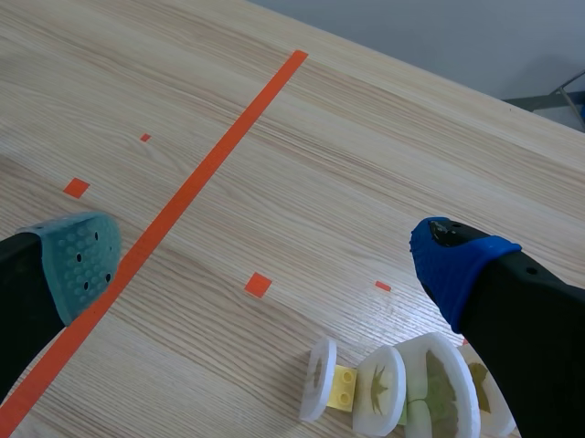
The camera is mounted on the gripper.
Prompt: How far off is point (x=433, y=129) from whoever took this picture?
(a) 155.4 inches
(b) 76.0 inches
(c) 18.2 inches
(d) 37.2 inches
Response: c

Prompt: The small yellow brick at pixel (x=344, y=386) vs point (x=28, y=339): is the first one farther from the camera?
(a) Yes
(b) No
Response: a

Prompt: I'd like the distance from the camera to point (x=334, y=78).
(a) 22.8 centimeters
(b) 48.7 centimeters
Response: b

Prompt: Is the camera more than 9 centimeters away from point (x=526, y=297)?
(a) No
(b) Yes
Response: a

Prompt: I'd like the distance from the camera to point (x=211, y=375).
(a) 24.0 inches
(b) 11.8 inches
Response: b

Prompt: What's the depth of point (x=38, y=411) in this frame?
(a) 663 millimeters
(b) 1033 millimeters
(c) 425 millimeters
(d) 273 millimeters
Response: d

